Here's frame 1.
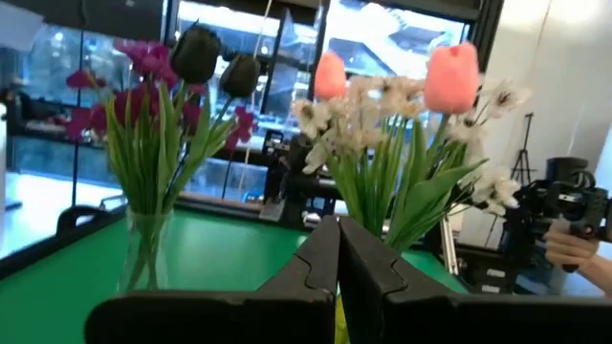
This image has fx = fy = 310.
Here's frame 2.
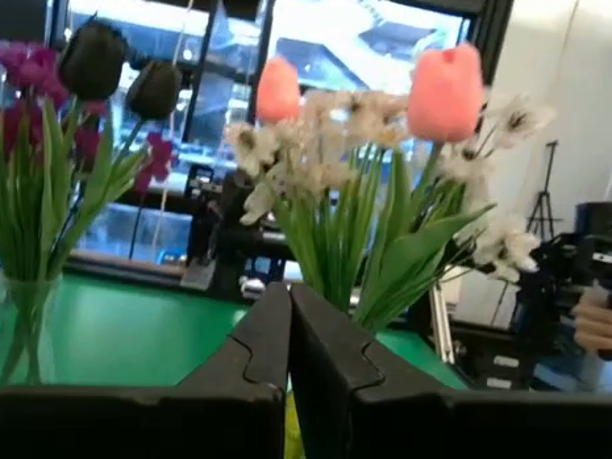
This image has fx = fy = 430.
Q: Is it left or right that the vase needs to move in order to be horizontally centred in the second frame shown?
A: Right.
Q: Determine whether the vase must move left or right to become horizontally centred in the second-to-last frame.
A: Right.
